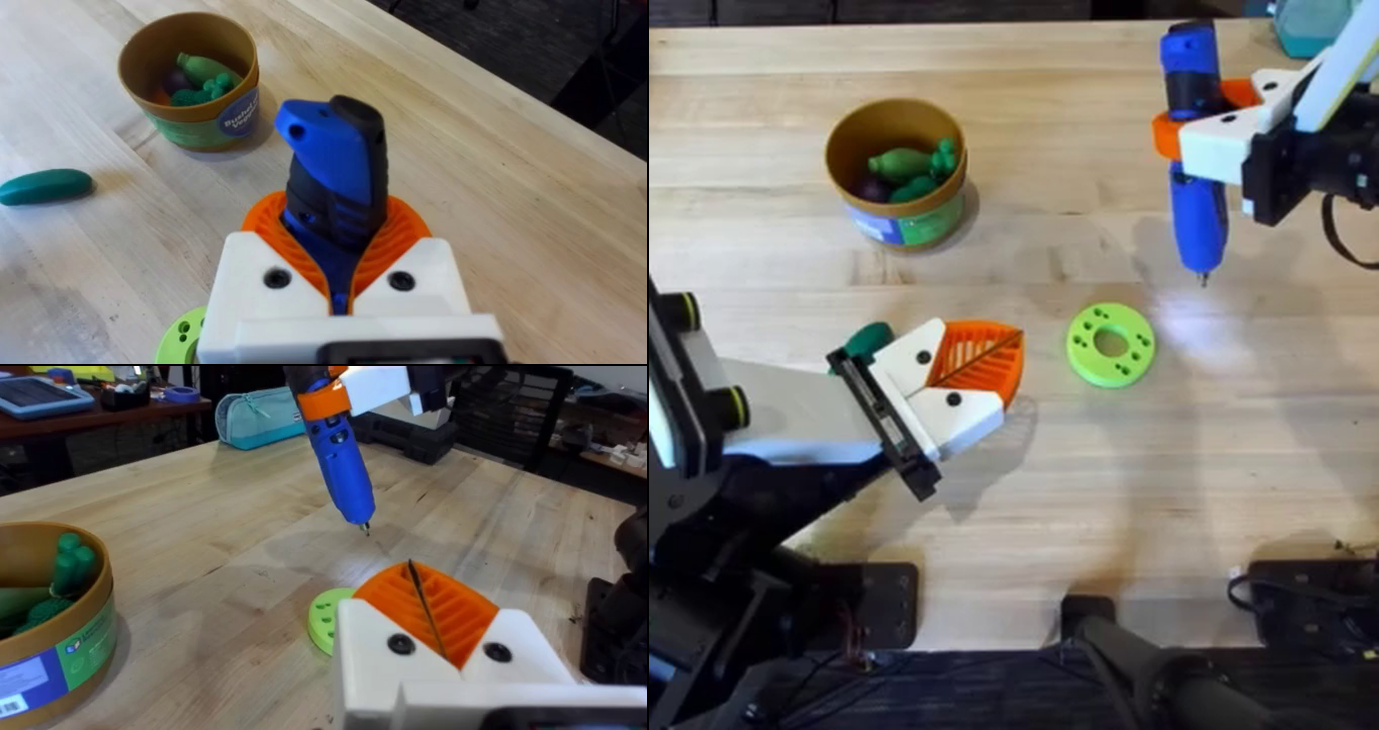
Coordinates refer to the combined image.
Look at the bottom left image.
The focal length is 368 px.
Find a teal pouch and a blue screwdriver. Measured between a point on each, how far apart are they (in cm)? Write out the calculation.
Teal pouch: at (257, 417), depth ≈ 72.7 cm
Blue screwdriver: at (342, 453), depth ≈ 32.5 cm
Offset across the image ≈ 22.9 cm
Depth offset = 72.7 - 32.5 = 40.2 cm
Distance = √(offset across the image² + depth offset²) = √(22.9² + 40.2²) = 46.3 cm
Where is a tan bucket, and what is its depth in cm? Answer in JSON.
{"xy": [61, 639], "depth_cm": 23.2}
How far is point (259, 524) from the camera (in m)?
0.508
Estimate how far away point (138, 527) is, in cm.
46.8
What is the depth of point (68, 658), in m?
0.244
